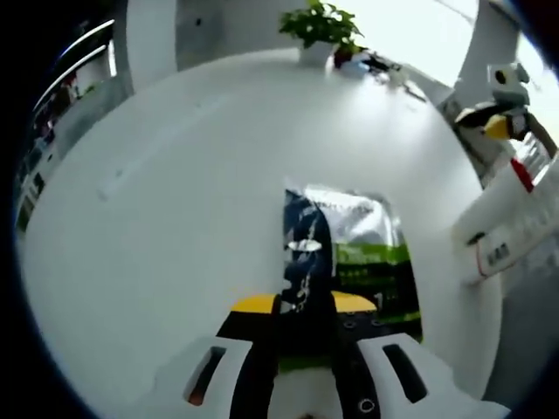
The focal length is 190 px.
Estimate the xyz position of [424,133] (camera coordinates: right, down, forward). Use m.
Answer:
(0.312, -0.198, 0.338)

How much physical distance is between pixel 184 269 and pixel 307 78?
0.55 m

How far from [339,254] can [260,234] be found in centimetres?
6.6

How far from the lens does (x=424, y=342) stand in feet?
0.34

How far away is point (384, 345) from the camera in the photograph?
52 millimetres

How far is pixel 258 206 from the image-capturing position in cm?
16.4

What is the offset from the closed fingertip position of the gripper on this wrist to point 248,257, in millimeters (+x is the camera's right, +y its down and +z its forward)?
(-34, -17, 13)

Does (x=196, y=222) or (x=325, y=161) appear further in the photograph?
(x=325, y=161)

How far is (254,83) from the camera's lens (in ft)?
1.21

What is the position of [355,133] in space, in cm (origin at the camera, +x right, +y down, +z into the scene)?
(9.4, -12.9, 26.3)

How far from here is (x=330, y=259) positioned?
140 mm

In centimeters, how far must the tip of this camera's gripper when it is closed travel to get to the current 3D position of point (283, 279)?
0.9

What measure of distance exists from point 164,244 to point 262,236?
90mm

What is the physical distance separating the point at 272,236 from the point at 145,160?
216mm

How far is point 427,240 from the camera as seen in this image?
0.539 ft

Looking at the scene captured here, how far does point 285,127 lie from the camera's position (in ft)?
0.80

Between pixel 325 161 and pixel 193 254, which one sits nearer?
pixel 193 254

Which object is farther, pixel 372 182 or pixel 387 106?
pixel 387 106

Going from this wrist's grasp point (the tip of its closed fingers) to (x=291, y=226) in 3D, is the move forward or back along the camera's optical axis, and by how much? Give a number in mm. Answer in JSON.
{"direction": "forward", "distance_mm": 29}

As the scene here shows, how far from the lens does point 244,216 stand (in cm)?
15.7

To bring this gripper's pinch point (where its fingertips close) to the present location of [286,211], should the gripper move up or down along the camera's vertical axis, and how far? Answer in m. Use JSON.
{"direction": "up", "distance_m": 0.053}

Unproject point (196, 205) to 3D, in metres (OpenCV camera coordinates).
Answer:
(-0.094, -0.009, 0.157)

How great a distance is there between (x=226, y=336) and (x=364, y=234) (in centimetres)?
13.8

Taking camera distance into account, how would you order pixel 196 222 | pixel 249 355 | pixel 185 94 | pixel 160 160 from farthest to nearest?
1. pixel 185 94
2. pixel 160 160
3. pixel 196 222
4. pixel 249 355

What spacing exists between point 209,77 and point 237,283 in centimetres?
61.3

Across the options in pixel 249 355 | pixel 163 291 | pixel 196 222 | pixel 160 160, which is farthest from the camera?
pixel 160 160

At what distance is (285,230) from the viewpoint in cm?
15.1
